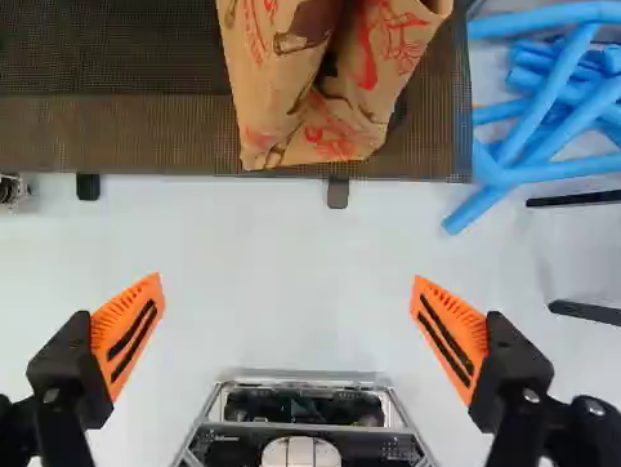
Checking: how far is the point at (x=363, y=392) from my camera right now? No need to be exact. 102 cm
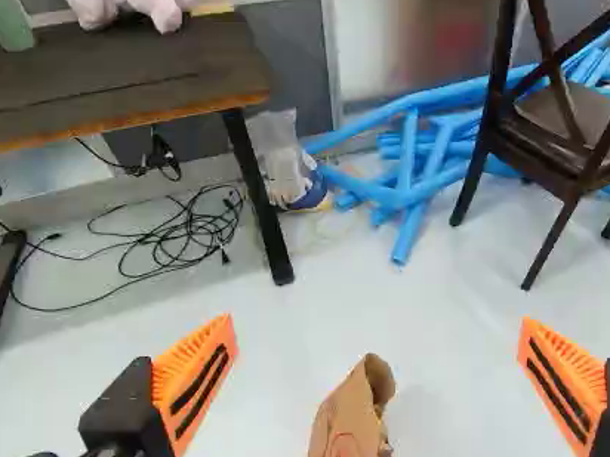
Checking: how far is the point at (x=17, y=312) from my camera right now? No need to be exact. 130 cm
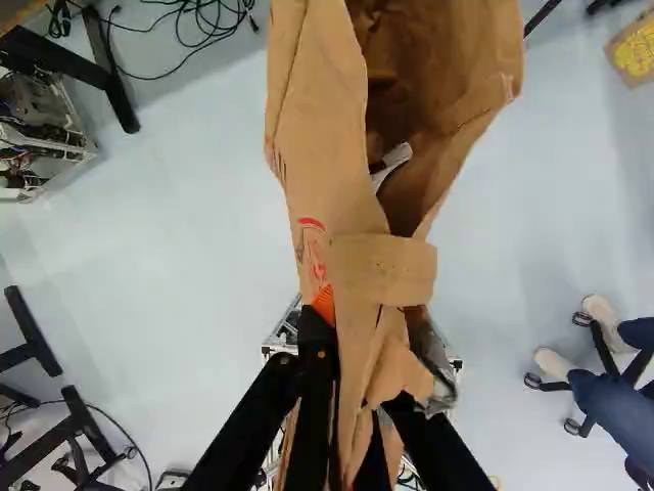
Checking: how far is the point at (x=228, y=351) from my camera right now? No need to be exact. 134 cm
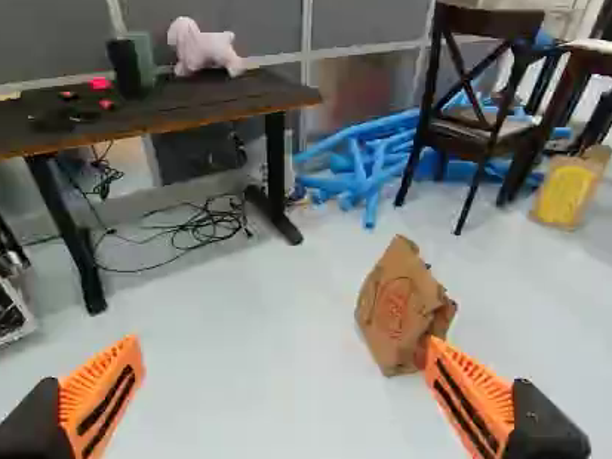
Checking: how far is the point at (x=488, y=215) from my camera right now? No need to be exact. 199 cm
